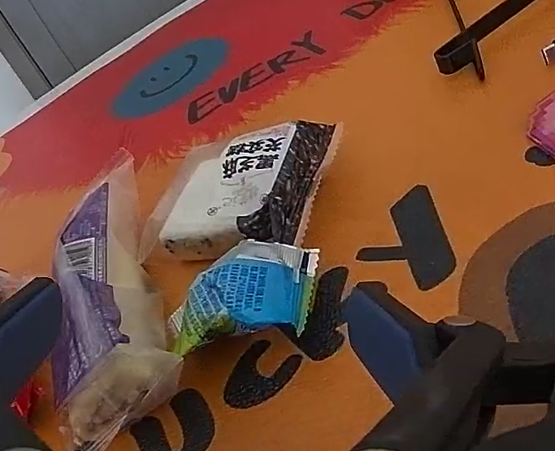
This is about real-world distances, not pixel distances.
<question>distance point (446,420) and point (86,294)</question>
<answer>Close to 0.164 metres.</answer>
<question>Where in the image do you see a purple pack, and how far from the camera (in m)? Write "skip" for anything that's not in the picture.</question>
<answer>(100,283), 0.218 metres</answer>
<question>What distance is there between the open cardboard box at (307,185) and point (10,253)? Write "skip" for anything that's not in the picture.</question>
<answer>skip</answer>
